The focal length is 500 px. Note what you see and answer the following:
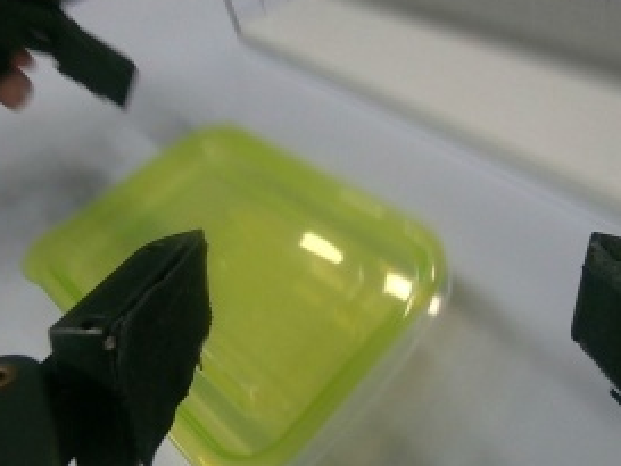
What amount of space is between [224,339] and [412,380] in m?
0.09

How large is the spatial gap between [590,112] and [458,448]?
0.17 metres

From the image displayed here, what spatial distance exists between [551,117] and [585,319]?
186mm

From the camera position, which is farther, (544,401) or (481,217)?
(481,217)

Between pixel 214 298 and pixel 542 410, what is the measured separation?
0.15 m

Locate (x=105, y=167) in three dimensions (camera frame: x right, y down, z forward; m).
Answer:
(-0.129, -0.042, 0.323)

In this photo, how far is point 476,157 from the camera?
10.01 inches

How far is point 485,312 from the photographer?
7.91 inches

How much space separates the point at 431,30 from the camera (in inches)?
12.16

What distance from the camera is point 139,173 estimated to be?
0.29m

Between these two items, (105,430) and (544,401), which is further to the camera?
(544,401)

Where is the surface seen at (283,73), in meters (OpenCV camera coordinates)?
(-0.018, -0.109, 0.341)

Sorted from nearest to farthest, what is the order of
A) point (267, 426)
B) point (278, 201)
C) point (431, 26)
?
point (267, 426) < point (278, 201) < point (431, 26)

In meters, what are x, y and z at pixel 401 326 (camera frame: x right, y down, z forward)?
(0.038, 0.038, 0.201)

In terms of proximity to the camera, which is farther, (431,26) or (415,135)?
(431,26)

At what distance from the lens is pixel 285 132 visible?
30.1cm

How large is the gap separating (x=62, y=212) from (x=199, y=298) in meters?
0.25

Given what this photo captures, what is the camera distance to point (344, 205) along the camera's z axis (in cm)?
24.5

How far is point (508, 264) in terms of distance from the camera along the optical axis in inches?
8.34

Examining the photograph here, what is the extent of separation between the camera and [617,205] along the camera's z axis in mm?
214

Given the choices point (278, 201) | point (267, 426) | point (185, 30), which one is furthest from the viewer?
point (185, 30)

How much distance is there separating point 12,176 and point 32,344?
0.473 feet

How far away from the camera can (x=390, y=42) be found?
312mm
